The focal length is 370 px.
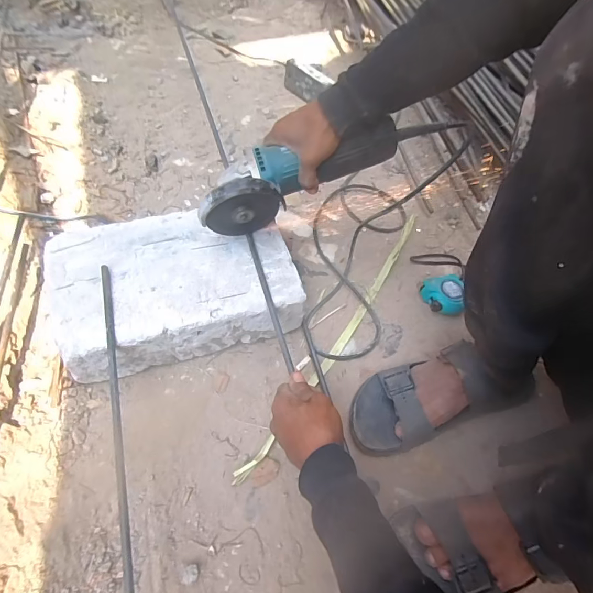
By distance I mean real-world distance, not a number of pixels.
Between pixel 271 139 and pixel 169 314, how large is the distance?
0.262 meters

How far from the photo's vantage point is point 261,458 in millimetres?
465

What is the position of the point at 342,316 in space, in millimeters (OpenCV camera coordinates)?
(74, 35, 604)

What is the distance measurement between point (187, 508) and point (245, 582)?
10.6 centimetres

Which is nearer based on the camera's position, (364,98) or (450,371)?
(364,98)

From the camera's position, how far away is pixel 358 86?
0.422 m

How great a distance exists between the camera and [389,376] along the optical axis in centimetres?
51.4

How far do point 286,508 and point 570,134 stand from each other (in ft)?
1.505

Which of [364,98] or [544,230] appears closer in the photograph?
[544,230]

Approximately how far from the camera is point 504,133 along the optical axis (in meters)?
0.743

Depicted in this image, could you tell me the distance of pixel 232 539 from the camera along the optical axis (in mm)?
421

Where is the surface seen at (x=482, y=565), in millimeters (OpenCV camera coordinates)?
(204, 297, 386)

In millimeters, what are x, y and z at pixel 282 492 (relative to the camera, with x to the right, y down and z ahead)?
(-18, 250, 455)

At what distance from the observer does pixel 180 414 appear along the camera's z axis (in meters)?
0.497

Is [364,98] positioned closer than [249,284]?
Yes

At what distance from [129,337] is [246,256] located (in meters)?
0.188

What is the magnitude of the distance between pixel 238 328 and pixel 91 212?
39.8cm

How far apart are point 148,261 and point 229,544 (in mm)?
375

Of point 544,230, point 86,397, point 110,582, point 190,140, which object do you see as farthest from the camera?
point 190,140

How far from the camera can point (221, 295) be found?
494 millimetres

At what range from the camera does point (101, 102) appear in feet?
2.939

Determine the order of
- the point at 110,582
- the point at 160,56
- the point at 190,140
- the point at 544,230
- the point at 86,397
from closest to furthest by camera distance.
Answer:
the point at 544,230
the point at 110,582
the point at 86,397
the point at 190,140
the point at 160,56

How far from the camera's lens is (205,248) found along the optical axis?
1.762 feet
